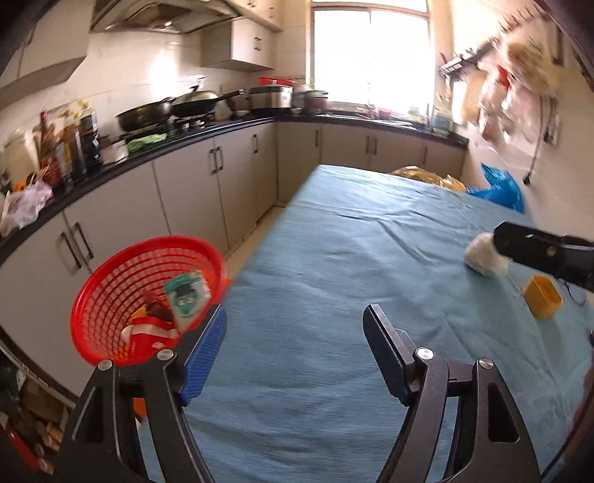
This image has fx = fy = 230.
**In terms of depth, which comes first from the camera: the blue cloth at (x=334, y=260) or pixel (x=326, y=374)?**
Pixel (x=326, y=374)

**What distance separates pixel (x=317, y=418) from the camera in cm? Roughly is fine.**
12cm

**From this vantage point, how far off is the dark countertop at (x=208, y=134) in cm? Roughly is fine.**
93cm

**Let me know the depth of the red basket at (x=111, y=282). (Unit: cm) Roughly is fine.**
24cm

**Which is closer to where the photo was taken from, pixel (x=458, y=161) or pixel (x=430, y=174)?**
Pixel (x=430, y=174)

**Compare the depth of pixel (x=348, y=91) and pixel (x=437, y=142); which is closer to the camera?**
Pixel (x=437, y=142)

